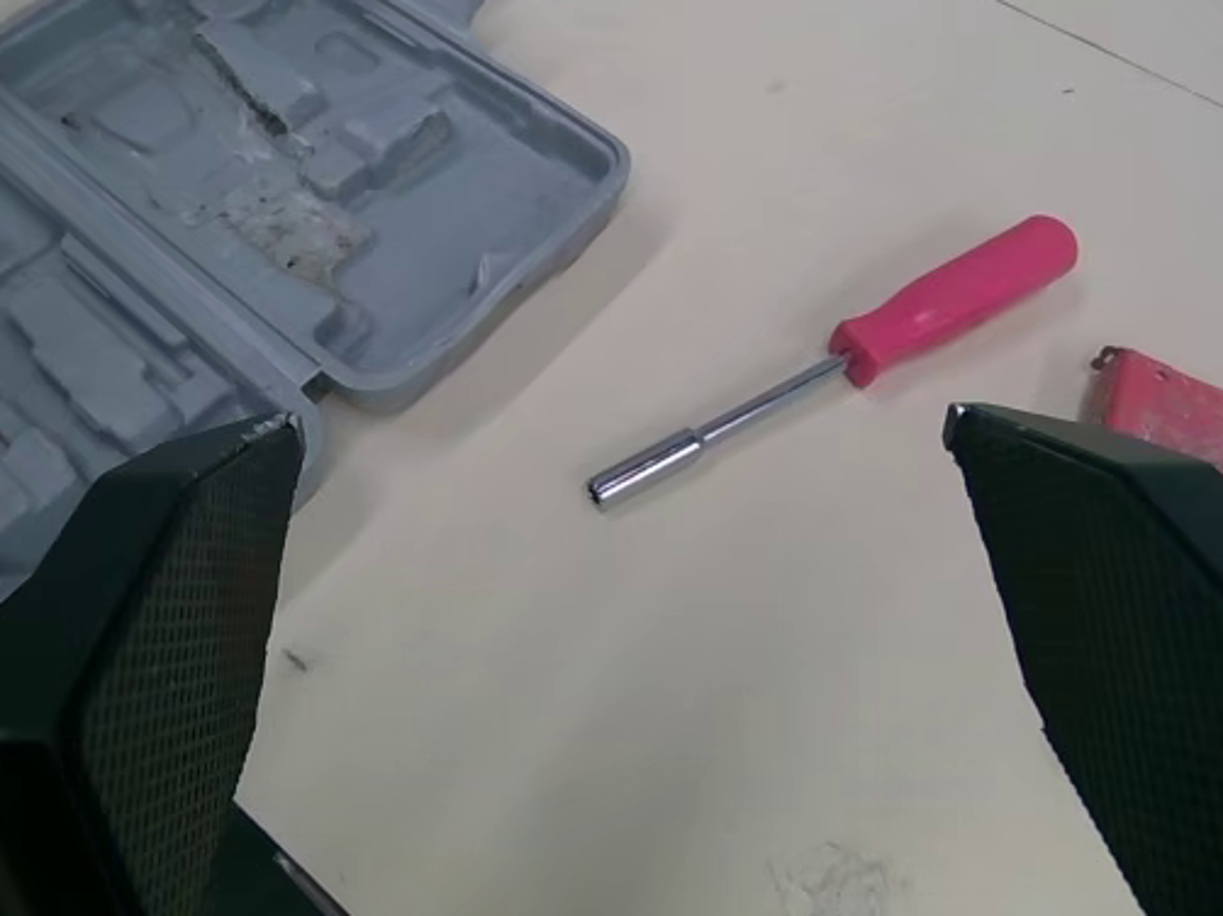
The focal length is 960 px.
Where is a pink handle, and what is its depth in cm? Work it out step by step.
Pixel: (936, 308)
Endpoints: (939, 270), (970, 327)
Apparent span = √((970 - 939)² + (327 - 270)²) = 65 px
Actual span ≈ 2.1 cm
Distance = focal length × actual span / apparent span = 960 × 2.1 / 65 = 31.0 cm
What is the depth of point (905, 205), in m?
0.346
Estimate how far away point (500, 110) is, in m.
0.346
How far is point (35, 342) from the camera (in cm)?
27.4
